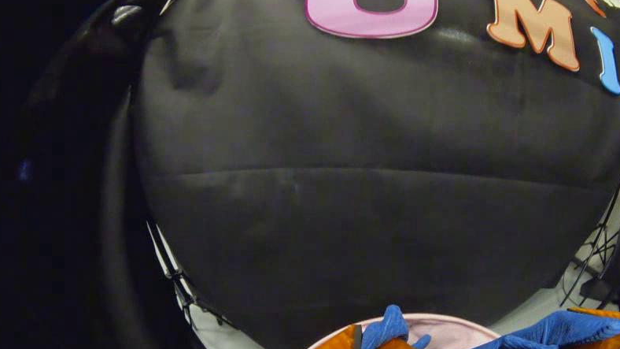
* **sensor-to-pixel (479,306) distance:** 53.2 centimetres
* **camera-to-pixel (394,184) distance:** 45.4 centimetres
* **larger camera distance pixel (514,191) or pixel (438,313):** Pixel (438,313)
